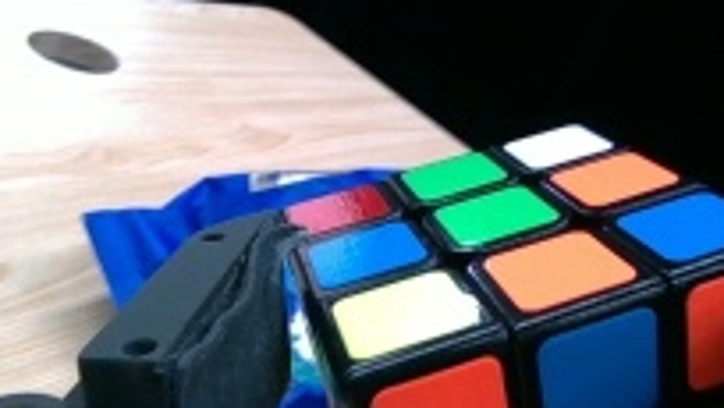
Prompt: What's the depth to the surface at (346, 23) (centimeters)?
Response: 141.5 cm.

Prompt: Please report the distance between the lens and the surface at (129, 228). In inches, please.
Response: 11.3 in.

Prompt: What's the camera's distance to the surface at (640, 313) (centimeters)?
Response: 8.1 cm.

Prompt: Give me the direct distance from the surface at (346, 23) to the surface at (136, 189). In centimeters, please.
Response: 108.6 cm.

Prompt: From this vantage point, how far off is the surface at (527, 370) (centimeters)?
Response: 8.0 cm.

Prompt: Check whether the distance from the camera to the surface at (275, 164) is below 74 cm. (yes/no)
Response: Yes.

